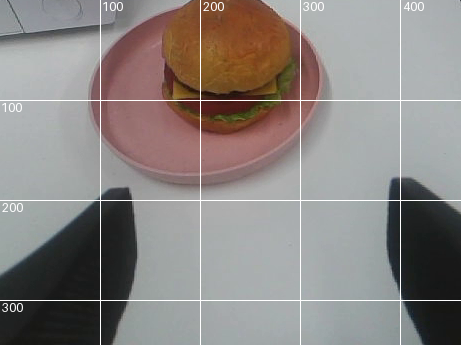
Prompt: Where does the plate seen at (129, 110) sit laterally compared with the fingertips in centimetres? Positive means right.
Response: -7.4

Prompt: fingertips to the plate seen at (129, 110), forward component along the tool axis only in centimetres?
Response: 24.7

